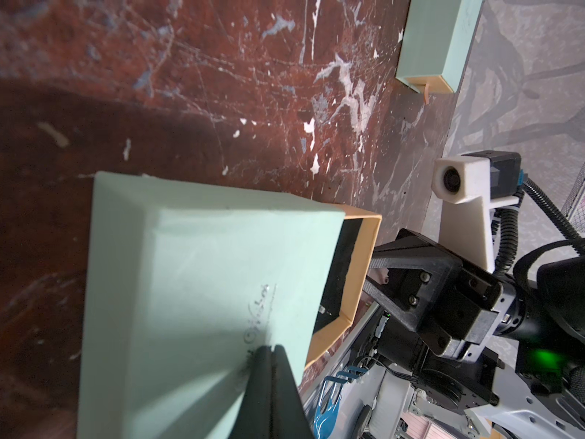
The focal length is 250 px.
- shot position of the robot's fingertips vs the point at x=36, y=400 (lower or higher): higher
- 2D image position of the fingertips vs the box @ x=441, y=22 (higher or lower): lower
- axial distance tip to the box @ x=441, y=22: 16.7 cm
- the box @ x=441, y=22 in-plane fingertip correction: right by 13.0 cm and up by 12.9 cm
